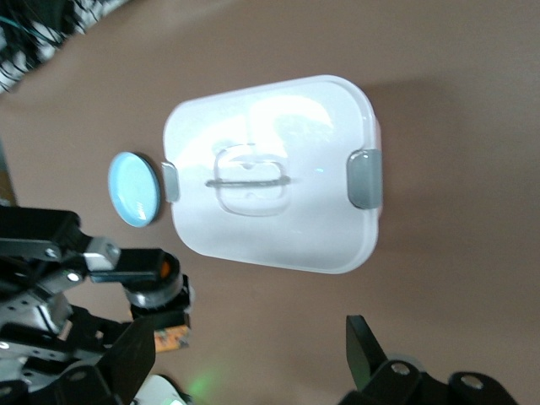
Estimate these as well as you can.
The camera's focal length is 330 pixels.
Question: depth of the switch at 163,391
(in centimetres) Number only.
Answer: 90.3

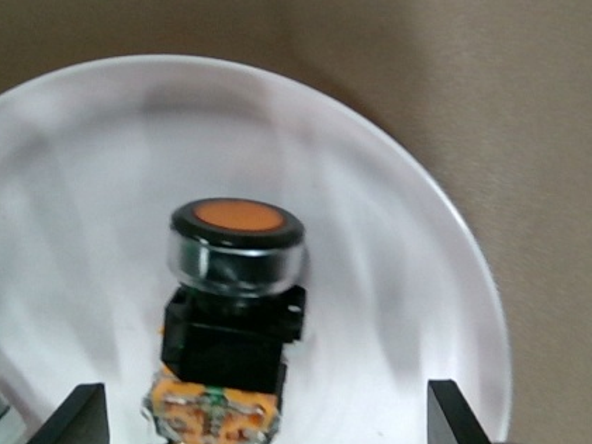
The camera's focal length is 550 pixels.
Question: depth of the orange switch at 232,276
(in centimetres) Number only.
Answer: 13.1

